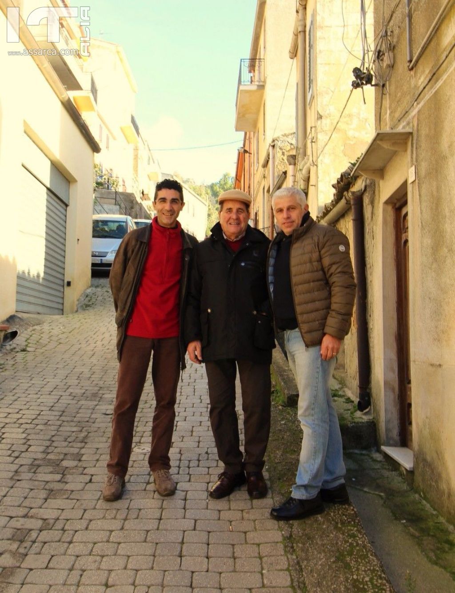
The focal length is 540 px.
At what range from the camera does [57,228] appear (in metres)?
13.3

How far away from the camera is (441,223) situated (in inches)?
137

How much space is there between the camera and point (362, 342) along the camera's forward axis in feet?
17.9

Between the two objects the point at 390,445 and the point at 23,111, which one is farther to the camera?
the point at 23,111

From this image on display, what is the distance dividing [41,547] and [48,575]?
11.8 inches

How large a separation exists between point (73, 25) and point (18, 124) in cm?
1352

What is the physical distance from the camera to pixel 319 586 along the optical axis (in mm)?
2680

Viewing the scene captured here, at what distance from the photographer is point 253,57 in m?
22.0

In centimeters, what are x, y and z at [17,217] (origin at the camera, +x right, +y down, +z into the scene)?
(-397, -149, 1015)

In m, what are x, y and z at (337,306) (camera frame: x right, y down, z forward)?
(0.66, 0.06, 3.22)

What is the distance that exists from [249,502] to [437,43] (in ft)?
11.0

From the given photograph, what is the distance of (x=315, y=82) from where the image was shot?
10.2 meters

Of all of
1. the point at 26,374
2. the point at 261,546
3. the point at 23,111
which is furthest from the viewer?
the point at 23,111

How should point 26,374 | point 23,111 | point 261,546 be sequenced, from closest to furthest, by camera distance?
point 261,546 < point 26,374 < point 23,111

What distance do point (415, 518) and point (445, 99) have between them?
9.06 feet

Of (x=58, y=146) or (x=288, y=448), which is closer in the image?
(x=288, y=448)

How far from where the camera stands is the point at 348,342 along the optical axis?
21.7ft

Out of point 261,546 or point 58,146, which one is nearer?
point 261,546

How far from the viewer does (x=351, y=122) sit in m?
10.1

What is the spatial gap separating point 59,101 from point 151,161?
4168 cm

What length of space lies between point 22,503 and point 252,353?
186 cm

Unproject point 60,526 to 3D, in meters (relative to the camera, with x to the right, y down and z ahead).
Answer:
(-1.04, 1.43, 3.33)

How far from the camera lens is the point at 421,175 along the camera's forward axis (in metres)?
3.83
